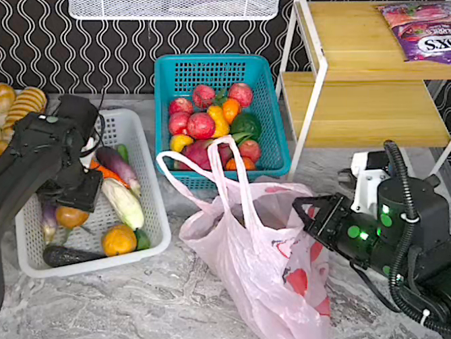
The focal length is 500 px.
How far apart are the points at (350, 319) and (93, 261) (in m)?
0.47
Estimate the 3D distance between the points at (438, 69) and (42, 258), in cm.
74.8
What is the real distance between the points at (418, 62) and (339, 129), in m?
0.18
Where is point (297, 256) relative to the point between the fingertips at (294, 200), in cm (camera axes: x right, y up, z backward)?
1.7, -9.1, -4.4
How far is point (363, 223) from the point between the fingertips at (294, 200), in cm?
12.9
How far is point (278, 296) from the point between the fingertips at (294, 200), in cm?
14.0
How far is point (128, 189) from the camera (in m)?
1.01
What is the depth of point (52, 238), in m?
0.97
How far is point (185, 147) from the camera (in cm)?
104.9
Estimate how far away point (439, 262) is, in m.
0.55
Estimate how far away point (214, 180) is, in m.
0.79
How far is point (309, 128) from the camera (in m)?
0.90
